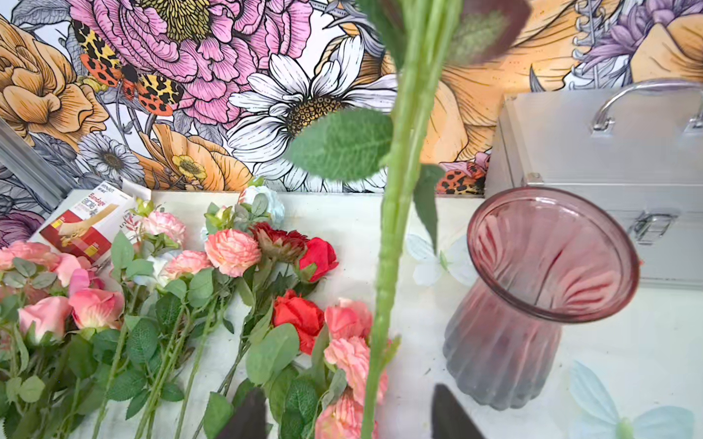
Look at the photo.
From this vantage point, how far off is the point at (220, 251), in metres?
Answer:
0.420 metres
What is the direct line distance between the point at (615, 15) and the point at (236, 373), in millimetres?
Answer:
572 millimetres
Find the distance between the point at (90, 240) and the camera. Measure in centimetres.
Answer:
54.0 centimetres
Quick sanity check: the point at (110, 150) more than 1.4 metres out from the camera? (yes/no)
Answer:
no
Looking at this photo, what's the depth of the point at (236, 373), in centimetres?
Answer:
41.3 centimetres
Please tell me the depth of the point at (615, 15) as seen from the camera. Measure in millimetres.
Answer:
349 millimetres
